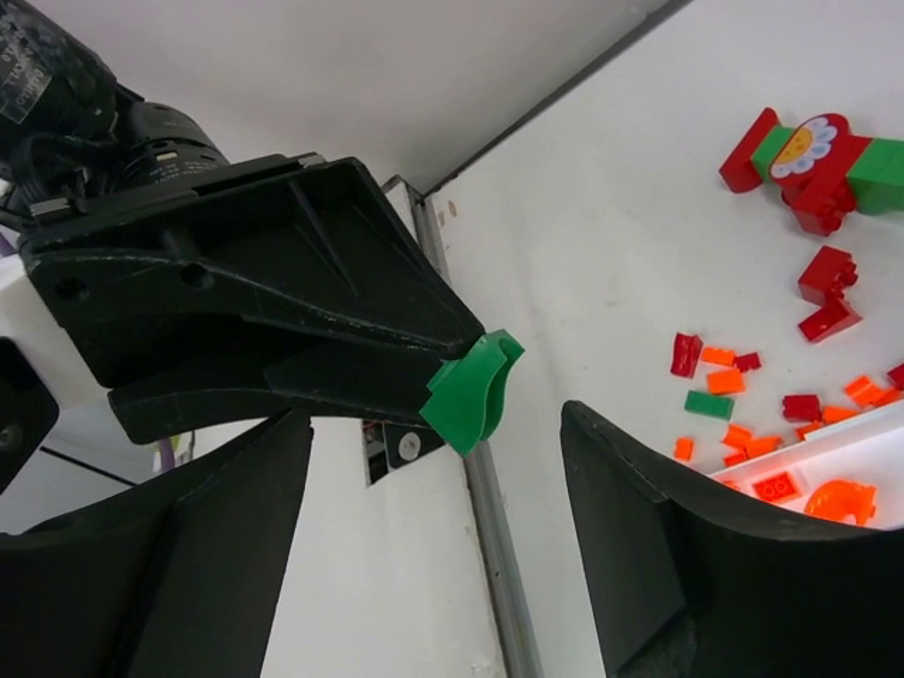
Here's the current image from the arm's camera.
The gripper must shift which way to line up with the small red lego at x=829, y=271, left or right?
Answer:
From what I can see, right.
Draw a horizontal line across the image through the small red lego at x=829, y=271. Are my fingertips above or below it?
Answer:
In the image, the fingertips are below the small red lego at x=829, y=271.
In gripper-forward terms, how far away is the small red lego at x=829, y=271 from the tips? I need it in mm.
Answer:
Looks like 197 mm.
